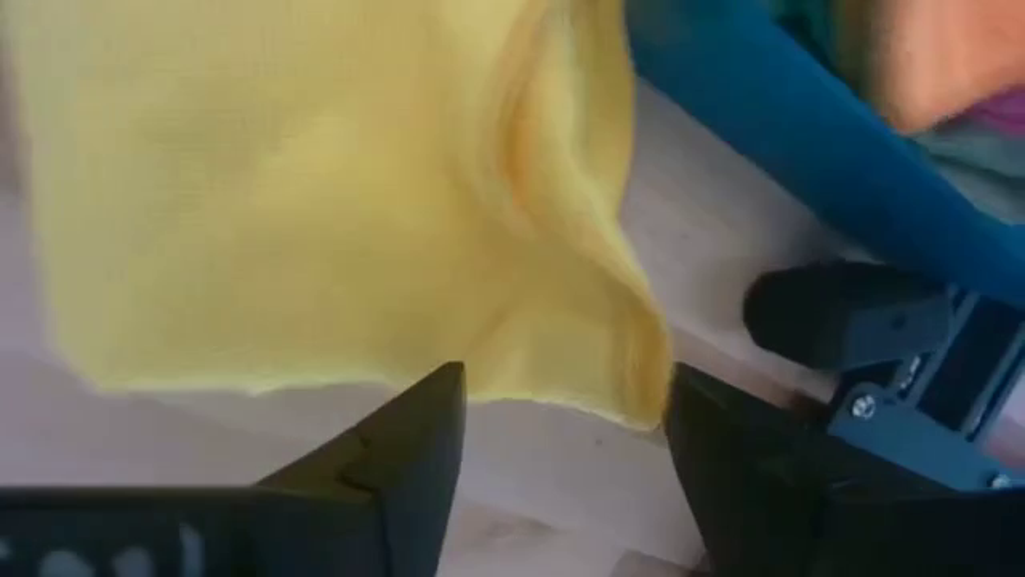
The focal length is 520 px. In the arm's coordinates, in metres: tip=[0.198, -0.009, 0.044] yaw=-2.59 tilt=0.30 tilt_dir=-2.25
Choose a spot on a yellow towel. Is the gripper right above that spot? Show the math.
Yellow towel: at (329, 170)
Where the gripper would land: (498, 307)
Offset right in the image ≈ -0.045 m
Offset up in the image ≈ 0.041 m
Image right, in the arm's axes = (cos(yaw), sin(yaw)) = (cos(-2.59), sin(-2.59)) = (-0.852, -0.524)
Image up, in the arm's axes = (-sin(yaw), cos(yaw)) = (0.524, -0.852)
Move = offset right × image right + offset up × image up = -0.045 × (-0.852, -0.524) + 0.041 × (0.524, -0.852) = (0.060, -0.011) m
New position = tip + move = (0.198, -0.009) + (0.060, -0.011) = (0.258, -0.020) m
Length of the move = √(0.060² + (-0.011)²) = 0.061 m
Lined up (within 0.02 m)? 0.061 ≥ 0.02, so no
